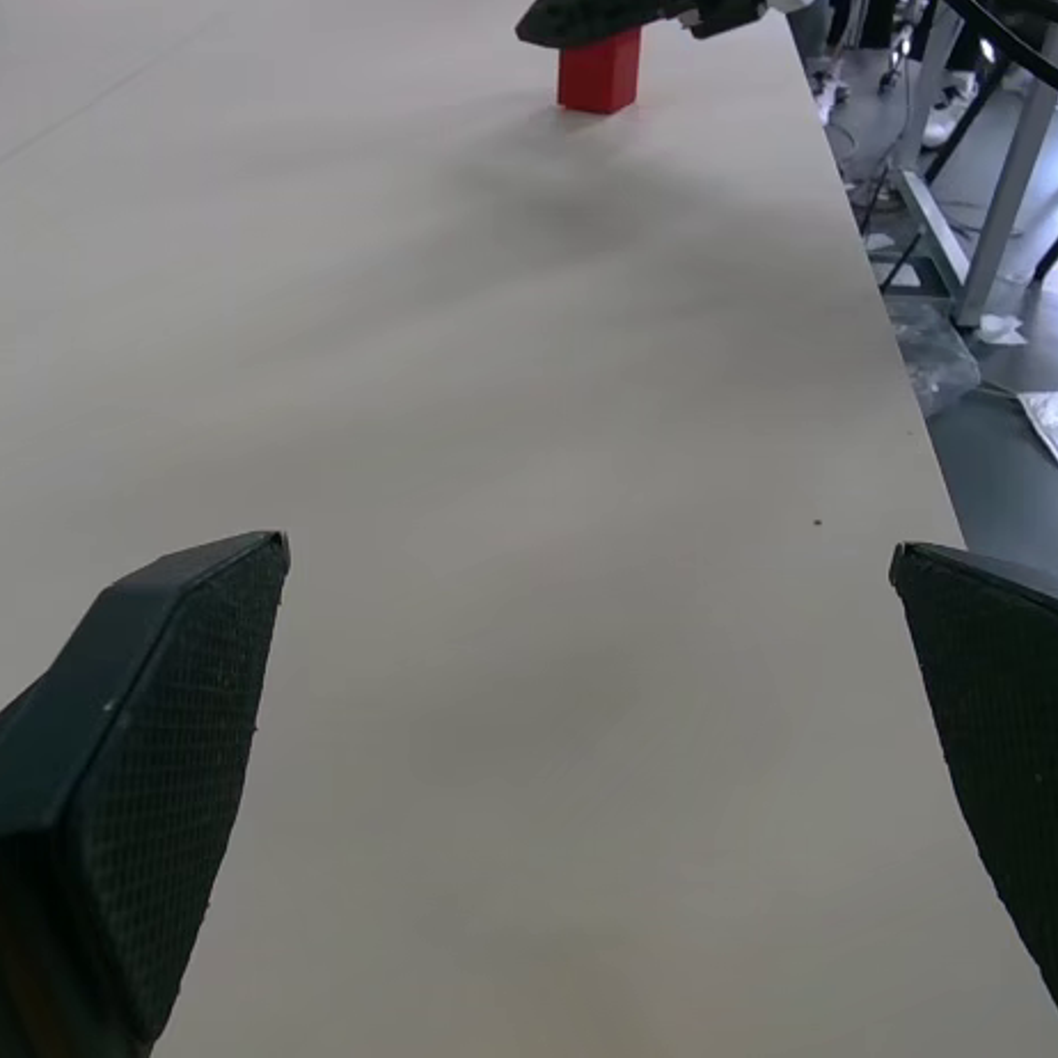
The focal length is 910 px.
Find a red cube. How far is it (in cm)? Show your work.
Pixel: (598, 74)
Endpoints: (559, 70), (637, 70)
Apparent size = 637 - 559 = 78 px
Physical size ~ 3.9 cm
Depth = focal length * physical size / apparent size = 910 * 3.9 / 78 = 45.5 cm
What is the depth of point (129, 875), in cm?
6.3
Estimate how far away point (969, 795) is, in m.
0.085
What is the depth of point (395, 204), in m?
0.389
